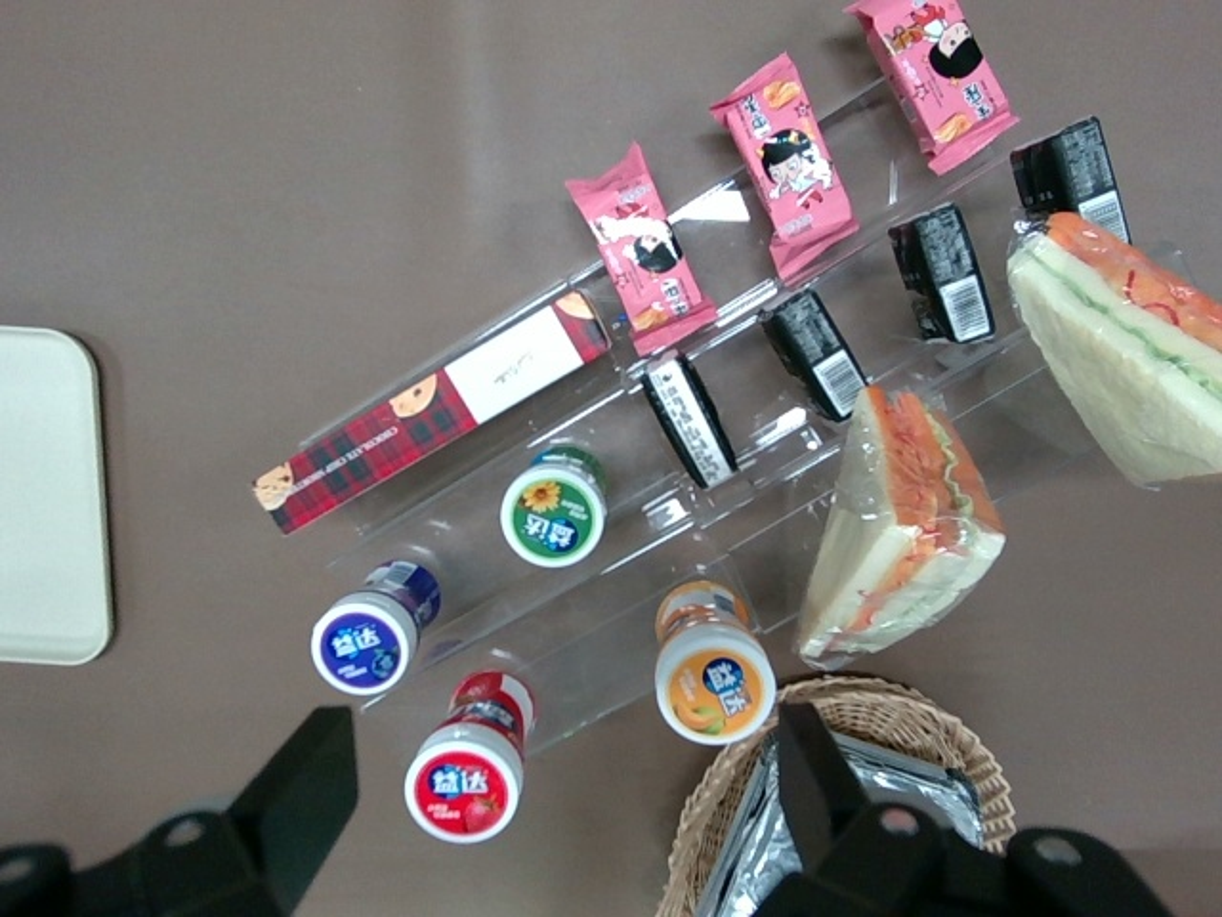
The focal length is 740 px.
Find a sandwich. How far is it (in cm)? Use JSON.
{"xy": [913, 535], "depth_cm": 30.2}
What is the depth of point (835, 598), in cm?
35.8
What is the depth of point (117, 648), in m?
0.59
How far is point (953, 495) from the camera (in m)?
0.32
